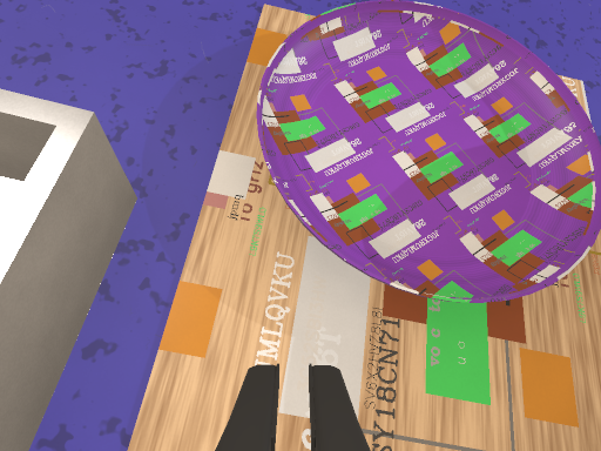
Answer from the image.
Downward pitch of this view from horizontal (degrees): 65
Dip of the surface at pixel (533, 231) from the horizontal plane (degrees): 24
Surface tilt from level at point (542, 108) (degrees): 32
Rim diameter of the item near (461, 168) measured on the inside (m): 0.17
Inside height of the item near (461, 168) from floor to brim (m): 0.02
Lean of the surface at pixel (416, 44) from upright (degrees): 64
